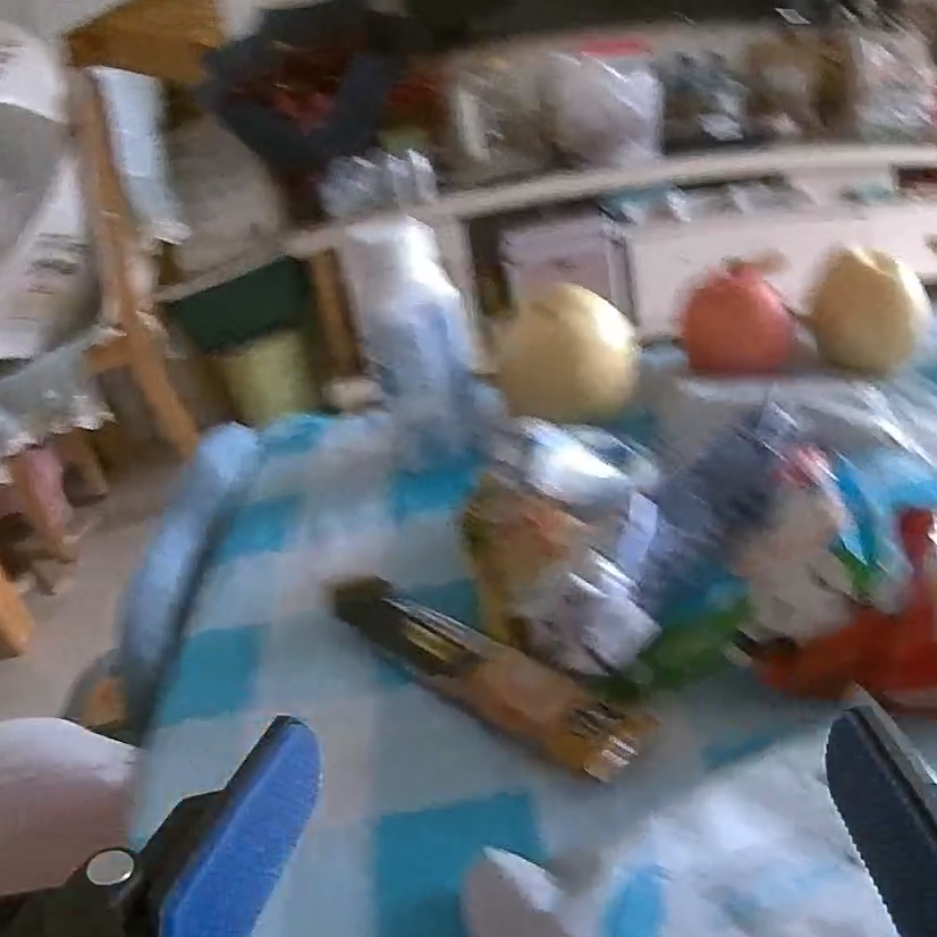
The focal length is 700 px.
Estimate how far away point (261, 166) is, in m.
1.18
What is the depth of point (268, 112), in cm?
104.0
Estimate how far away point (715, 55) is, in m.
1.29
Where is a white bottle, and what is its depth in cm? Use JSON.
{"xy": [407, 305], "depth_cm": 32.7}
